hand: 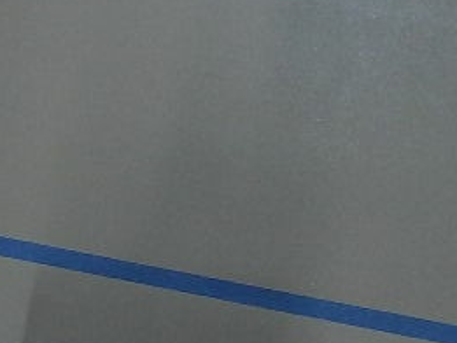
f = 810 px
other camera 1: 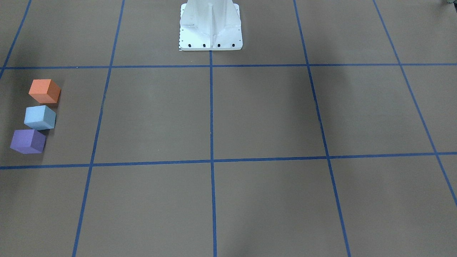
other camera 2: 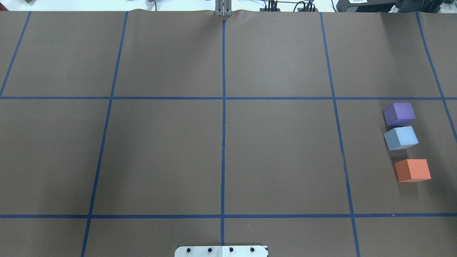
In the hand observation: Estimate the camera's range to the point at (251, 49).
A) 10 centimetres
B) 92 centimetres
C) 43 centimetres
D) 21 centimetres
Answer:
C) 43 centimetres
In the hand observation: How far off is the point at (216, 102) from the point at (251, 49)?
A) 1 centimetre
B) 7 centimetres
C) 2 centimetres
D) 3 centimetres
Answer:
D) 3 centimetres
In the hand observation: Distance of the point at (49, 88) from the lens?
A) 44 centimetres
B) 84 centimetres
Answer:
A) 44 centimetres
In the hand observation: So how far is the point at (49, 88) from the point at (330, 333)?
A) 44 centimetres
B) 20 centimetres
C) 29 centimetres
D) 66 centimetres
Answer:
B) 20 centimetres
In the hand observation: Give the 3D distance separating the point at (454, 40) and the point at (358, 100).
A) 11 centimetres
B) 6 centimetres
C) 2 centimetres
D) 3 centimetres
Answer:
B) 6 centimetres
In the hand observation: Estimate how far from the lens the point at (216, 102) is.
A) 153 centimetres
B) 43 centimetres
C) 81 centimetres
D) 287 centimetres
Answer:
B) 43 centimetres
